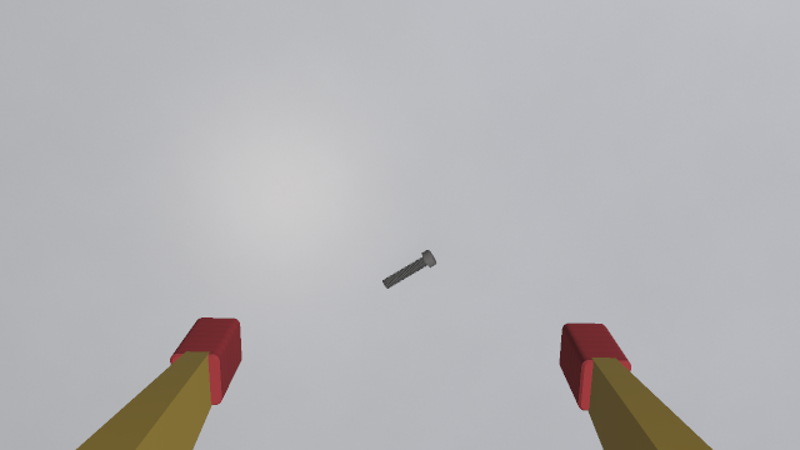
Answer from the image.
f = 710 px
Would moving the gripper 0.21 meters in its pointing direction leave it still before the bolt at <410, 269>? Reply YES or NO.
NO
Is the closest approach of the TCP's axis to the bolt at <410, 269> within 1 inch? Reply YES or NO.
YES
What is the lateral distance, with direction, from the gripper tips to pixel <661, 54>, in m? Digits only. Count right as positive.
0.088
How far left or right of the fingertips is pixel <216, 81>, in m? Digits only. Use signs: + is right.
-0.063
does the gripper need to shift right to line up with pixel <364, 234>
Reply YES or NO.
NO
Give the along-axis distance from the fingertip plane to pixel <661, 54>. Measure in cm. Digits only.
9.8
